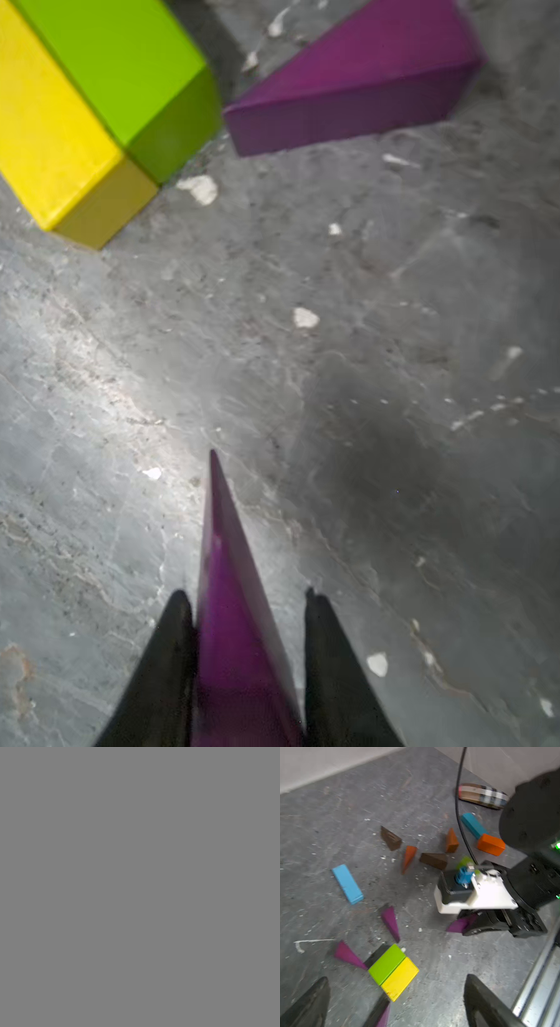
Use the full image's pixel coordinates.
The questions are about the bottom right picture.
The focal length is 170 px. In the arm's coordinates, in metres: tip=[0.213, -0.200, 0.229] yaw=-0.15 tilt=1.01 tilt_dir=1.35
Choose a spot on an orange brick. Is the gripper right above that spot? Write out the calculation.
Orange brick: pixel (491, 844)
Where the gripper would land: (383, 995)
Error right in the picture: about 0.265 m
Error up in the picture: about 0.314 m
Picture right, in the arm's axes = (cos(yaw), sin(yaw)) = (cos(-0.15), sin(-0.15)) = (0.989, -0.149)
Picture up, in the arm's axes = (-sin(yaw), cos(yaw)) = (0.149, 0.989)
Move = error right * picture right + error up * picture up = 0.265 * (0.989, -0.149) + 0.314 * (0.149, 0.989) = (0.309, 0.271) m
New position = tip + move = (0.213, -0.200) + (0.309, 0.271) = (0.522, 0.071) m
Distance to move = sqrt(0.309^2 + 0.271^2) = 0.411 m
Lined up (within 0.02 m)? 0.411 >= 0.02, so no
